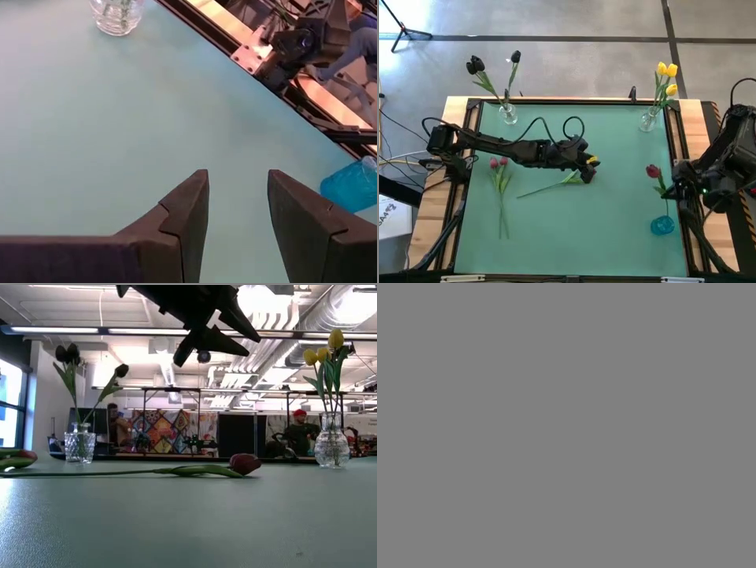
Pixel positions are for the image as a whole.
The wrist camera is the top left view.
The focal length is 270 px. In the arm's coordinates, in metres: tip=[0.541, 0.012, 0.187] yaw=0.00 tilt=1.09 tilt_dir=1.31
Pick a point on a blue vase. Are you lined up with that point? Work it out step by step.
Blue vase: at (359, 182)
Going straight down, the gripper lands at: (138, 275)
Offset right in the image ≈ 0.268 m
Offset up in the image ≈ 0.127 m
Image right, in the arm's axes = (cos(yaw), sin(yaw)) = (cos(0.00), sin(0.00)) = (1.000, 0.000)
Image up, in the arm's axes = (-sin(yaw), cos(yaw)) = (0.000, 1.000)
Move = offset right · image right + offset up · image up = 0.268 · (1.000, 0.000) + 0.127 · (0.000, 1.000) = (0.268, 0.127) m
Target = tip + move = (0.541, 0.012) + (0.268, 0.127) = (0.809, 0.139) m
Distance to move = √(0.268² + 0.127²) = 0.297 m
Lined up (within 0.02 m)? 0.297 ≥ 0.02, so no
